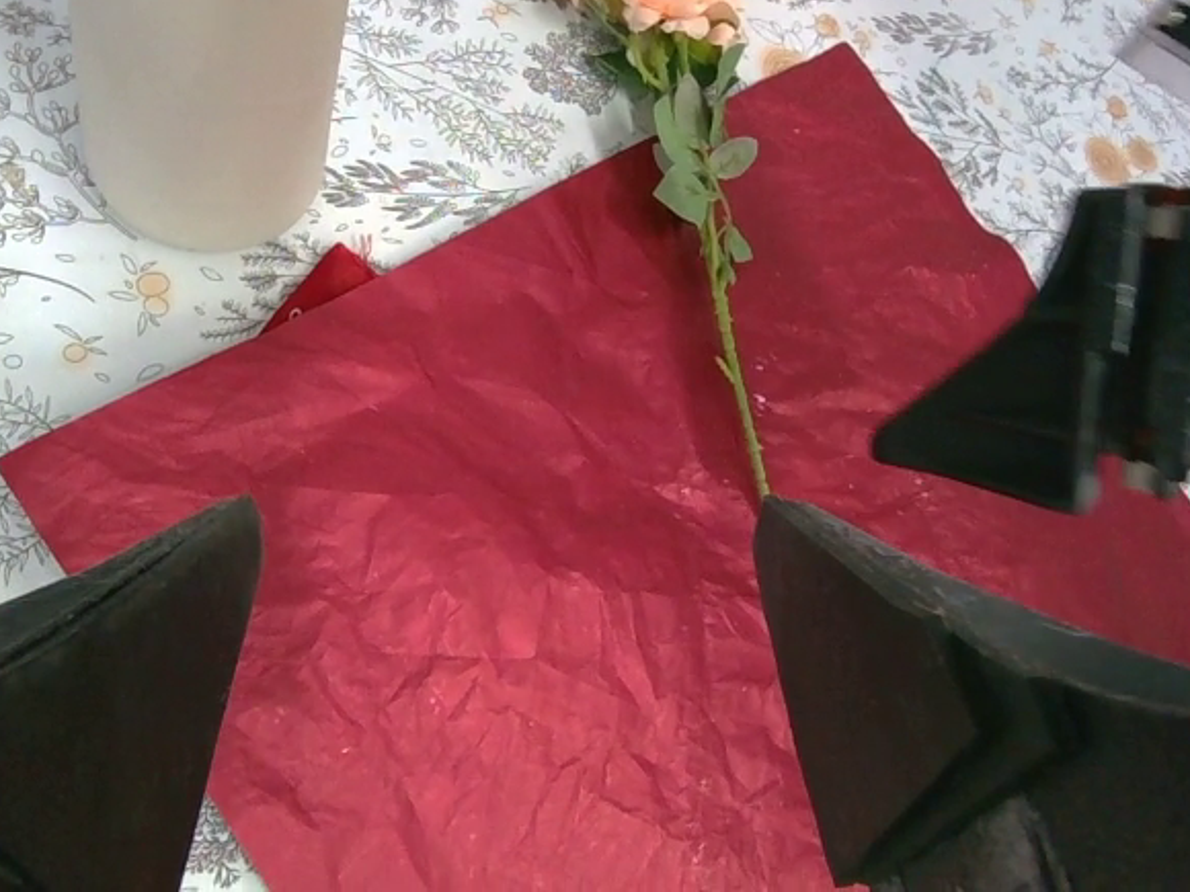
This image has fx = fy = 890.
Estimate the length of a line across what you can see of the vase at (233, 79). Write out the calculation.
Real span ≈ 8.8 cm
Opposite edges: (76, 79), (335, 79)
Apparent span = 335 - 76 = 259 px
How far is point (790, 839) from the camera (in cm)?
38.9
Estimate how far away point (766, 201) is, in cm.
49.4
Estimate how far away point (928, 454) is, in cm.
31.6
